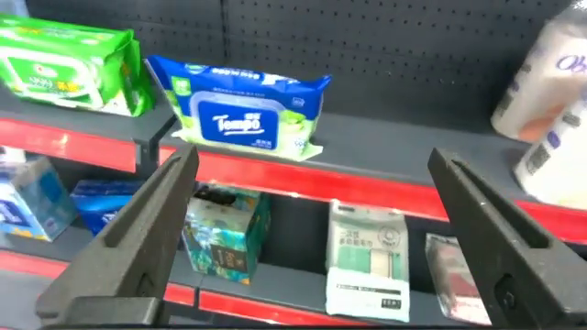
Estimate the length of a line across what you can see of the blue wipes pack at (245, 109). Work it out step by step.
True size ≈ 18.0 cm
Opposite edges: (169, 101), (317, 118)
Size in the image = √((317 − 169)² + (118 − 101)²) = 149 px
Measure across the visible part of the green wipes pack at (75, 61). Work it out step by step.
True size ≈ 10.6 cm
Opposite edges: (70, 106), (80, 26)
Size in the image = √((80 − 70)² + (106 − 26)²) = 81 px
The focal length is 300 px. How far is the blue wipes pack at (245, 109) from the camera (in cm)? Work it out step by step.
Depth = focal length × true size ÷ size in the image = 300 × 18.0 ÷ 149 = 36.2 cm
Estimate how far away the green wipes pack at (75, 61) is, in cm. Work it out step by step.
Depth = focal length × true size ÷ size in the image = 300 × 10.6 ÷ 81 = 39.3 cm
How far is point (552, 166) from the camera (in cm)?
33.6
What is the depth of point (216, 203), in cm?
57.8
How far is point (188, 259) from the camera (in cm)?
68.9
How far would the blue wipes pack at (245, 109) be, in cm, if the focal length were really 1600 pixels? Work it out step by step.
Depth = focal length × true size ÷ size in the image = 1600 × 18.0 ÷ 149 = 193.3 cm
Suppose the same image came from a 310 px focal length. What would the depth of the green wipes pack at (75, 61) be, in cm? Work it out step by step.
Depth = focal length × true size ÷ size in the image = 310 × 10.6 ÷ 81 = 40.6 cm
